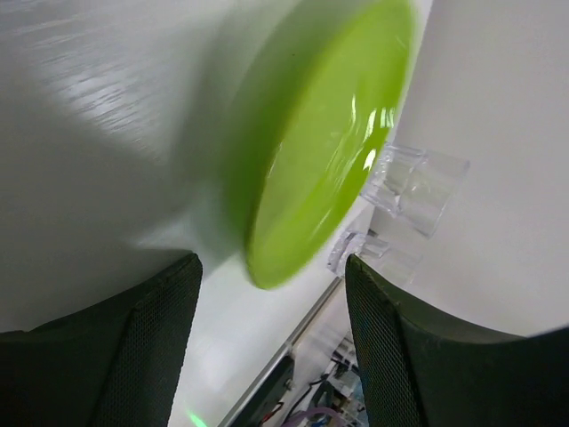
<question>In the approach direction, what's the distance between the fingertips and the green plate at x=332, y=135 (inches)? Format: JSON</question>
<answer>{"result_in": 2.8}</answer>
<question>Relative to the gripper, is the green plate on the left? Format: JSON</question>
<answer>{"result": false}</answer>
